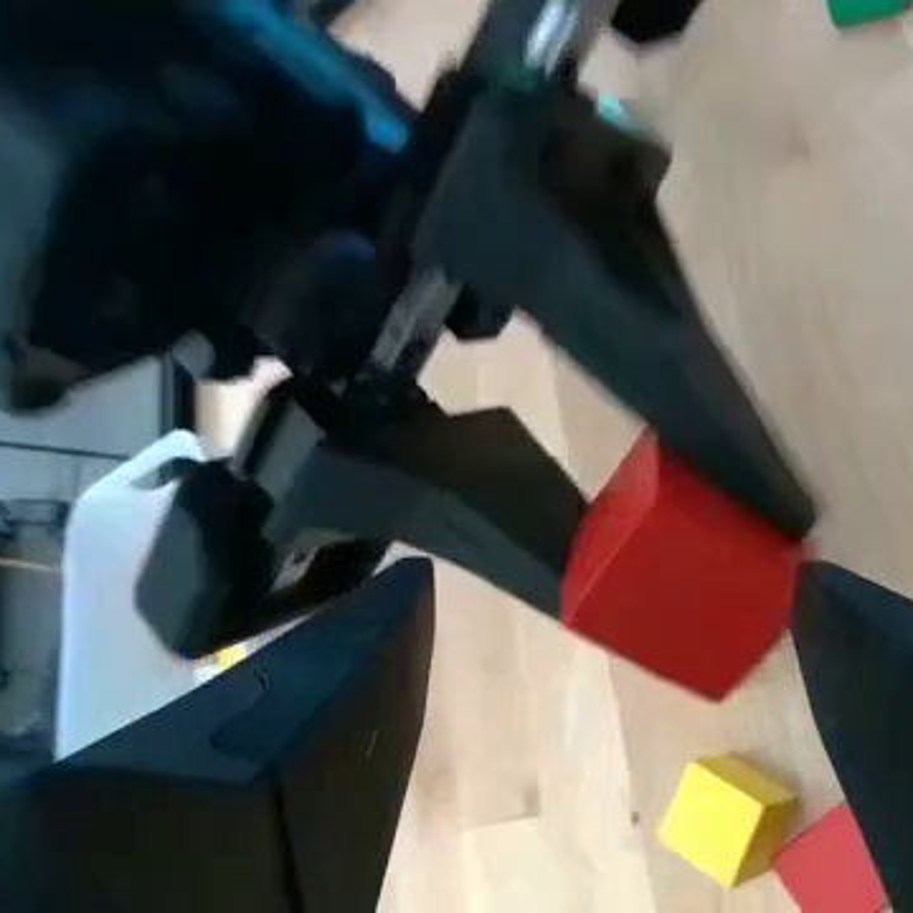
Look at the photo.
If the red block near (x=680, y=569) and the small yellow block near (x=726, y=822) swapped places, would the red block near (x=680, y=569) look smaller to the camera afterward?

yes

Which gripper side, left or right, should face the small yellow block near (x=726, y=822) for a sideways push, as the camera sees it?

right

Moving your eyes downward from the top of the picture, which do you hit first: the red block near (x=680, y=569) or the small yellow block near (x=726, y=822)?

the red block

